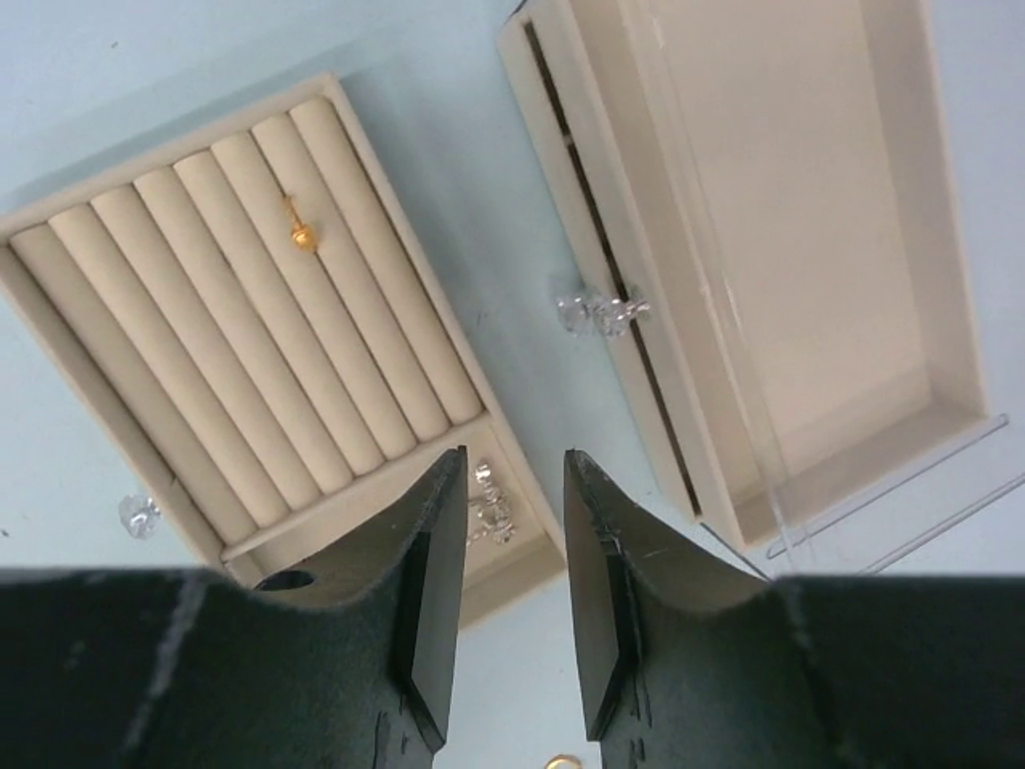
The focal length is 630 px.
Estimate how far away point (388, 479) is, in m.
0.276
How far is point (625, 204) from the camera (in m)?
0.216
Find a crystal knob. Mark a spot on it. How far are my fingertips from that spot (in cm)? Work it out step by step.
Where the fingertips would meet: pixel (514, 459), depth: about 14.9 cm
Crystal knob: pixel (585, 316), depth: about 26.2 cm
Forward = object depth - fingertip depth = 26.2 - 14.9 = 11.3 cm
Right of the fingertips: about 2.9 cm
Down from the fingertips: about -4.7 cm
Straight-line distance = sqrt(forward^2 + right^2 + down^2) = sqrt(11.3^2 + 2.9^2 + (-4.7)^2) = 12.6 cm
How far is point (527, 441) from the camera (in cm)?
29.6
